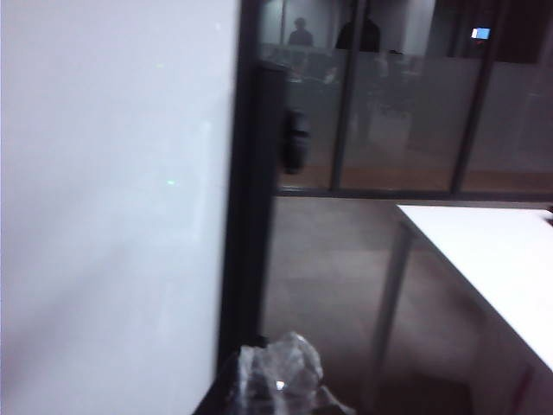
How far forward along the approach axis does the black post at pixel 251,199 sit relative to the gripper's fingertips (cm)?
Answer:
19.0
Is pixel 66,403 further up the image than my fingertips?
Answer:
No
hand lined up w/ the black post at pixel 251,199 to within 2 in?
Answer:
No
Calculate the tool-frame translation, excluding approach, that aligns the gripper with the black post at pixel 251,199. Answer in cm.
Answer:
left: 1.8; down: 6.7
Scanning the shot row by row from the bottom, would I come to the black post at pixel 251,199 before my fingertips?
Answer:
No
